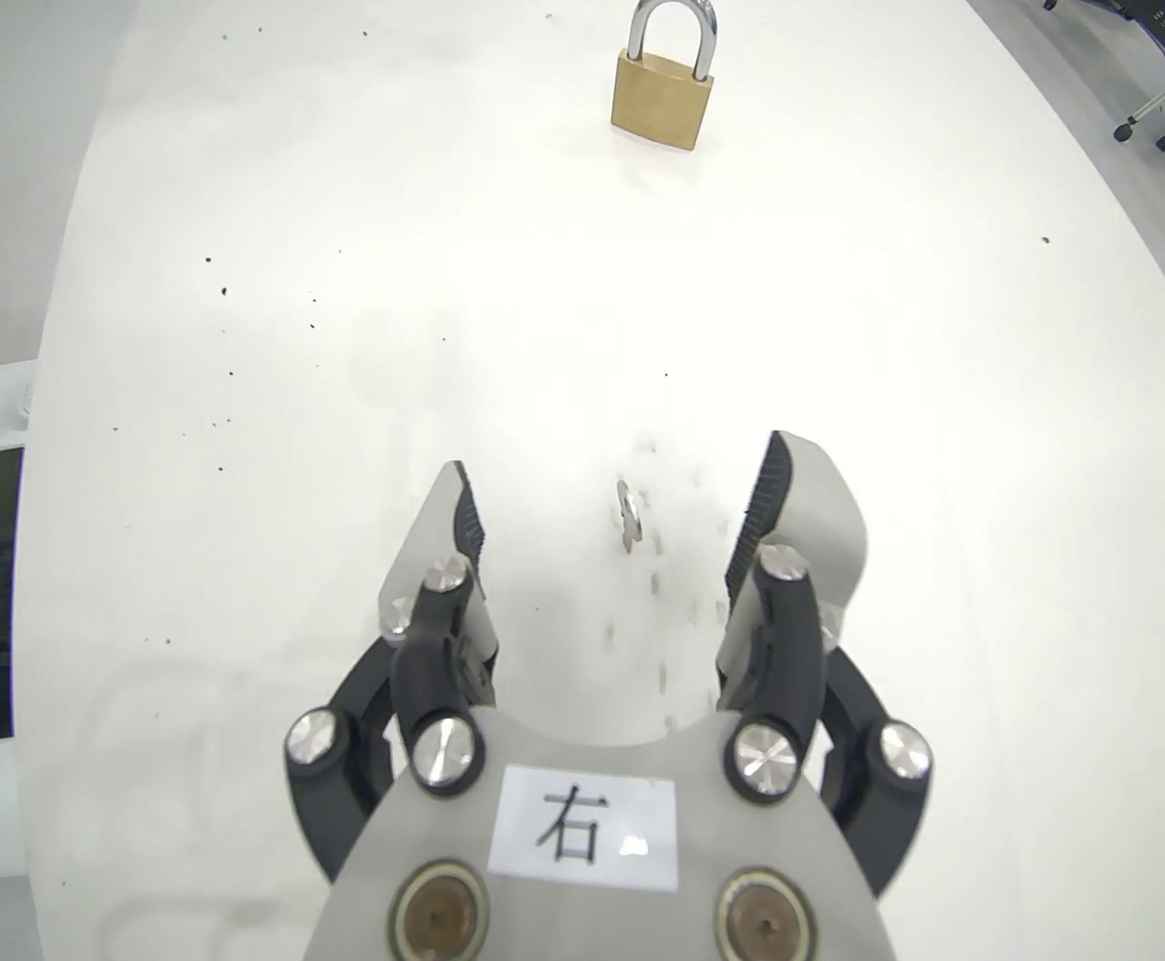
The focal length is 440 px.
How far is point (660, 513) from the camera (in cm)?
15.6
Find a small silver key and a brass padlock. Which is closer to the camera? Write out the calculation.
Small silver key: at (628, 526), depth: about 15.4 cm
Brass padlock: at (662, 107), depth: about 19.9 cm
Comparison: 15.4 < 19.9
Answer: small silver key
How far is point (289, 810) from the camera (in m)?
0.123
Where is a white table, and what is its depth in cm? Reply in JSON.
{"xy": [271, 271], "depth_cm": 18.0}
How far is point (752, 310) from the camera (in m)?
0.184
